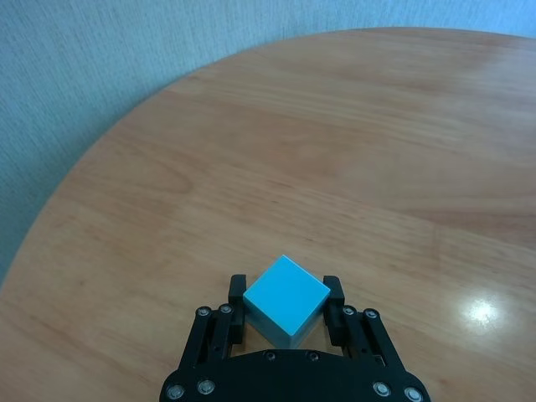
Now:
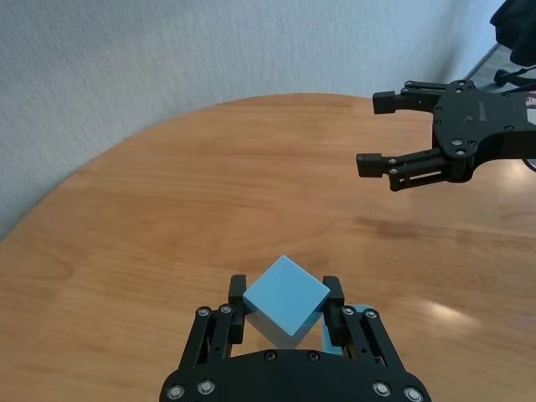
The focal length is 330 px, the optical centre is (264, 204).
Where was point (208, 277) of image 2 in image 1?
[384, 222]
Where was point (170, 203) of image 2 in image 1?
[312, 126]
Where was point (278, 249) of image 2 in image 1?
[478, 203]
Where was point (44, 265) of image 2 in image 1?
[154, 172]
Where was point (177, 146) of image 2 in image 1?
[309, 66]
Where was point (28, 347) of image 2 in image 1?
[142, 267]
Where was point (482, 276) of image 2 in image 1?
out of view
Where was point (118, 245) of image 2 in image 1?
[250, 164]
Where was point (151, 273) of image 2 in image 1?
[300, 204]
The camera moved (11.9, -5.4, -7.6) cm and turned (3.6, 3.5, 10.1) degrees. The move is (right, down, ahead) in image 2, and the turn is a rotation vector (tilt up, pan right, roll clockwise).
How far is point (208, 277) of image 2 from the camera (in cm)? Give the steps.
Same point in image 1: (384, 222)
Lens distortion: small
Without the rotation = (384, 222) rotated by (-3.6, -3.5, -10.1) degrees = (365, 223)
Disparity in x = 365 - 208 = 157 px
Pixels from centre = 365 - 264 = 101 px
Depth = (focal length * move right - pixels from centre * move ahead) / disparity = (330 * 11.9 - 101 * (-7.6)) / 157 = (3927 - (-767.6)) / 157 = 4694.6 / 157 = 29.9 cm
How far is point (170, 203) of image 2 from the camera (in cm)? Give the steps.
Same point in image 1: (312, 126)
Lens distortion: small
Without the rotation = (312, 126) rotated by (-3.6, -3.5, -10.1) degrees = (279, 143)
Disparity in x = 279 - 170 = 109 px
Pixels from centre = 279 - 264 = 15 px
Depth = (focal length * move right - pixels from centre * move ahead) / disparity = (330 * 11.9 - 15 * (-7.6)) / 109 = (3927 - (-114)) / 109 = 4041 / 109 = 37.1 cm
